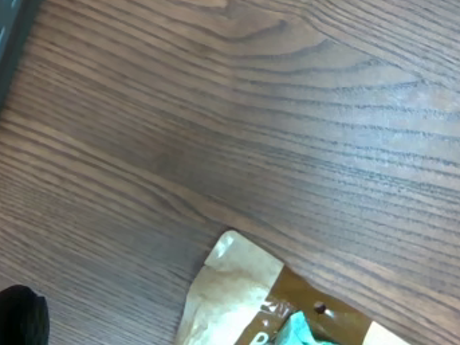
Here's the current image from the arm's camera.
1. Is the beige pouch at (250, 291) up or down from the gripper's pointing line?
You'd move down.
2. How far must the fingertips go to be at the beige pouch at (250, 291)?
About 7.0 inches straight-line.
